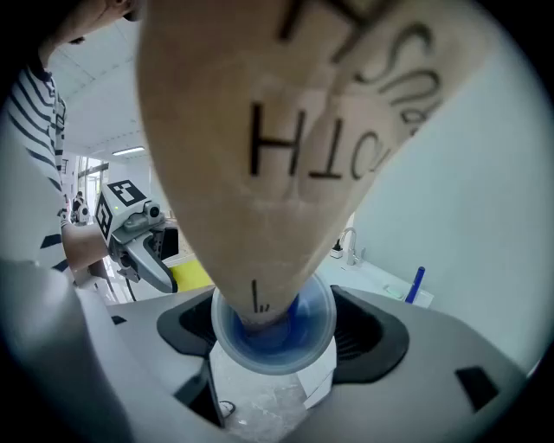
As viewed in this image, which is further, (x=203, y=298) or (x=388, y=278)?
(x=388, y=278)

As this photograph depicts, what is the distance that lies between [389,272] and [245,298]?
949mm

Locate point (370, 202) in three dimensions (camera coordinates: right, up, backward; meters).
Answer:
(0.649, 0.129, -0.805)

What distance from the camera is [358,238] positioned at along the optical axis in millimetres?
888

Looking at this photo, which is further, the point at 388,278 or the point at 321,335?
the point at 388,278

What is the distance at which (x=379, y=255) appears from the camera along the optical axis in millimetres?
718

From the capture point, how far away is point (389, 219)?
664 millimetres

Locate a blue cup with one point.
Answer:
(294, 340)

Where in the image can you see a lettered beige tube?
(286, 130)

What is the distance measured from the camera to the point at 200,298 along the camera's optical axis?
70 millimetres

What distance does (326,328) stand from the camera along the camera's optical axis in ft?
0.238

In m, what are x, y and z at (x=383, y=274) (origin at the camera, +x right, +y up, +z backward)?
(0.574, -0.295, -0.564)

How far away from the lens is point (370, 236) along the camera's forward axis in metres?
0.791

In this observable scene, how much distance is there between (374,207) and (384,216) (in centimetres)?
10.2

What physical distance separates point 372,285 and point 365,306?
28.07 inches

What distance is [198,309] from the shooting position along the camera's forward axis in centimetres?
6.4

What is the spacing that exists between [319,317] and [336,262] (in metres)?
0.826

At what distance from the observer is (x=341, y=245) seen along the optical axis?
2.774 ft
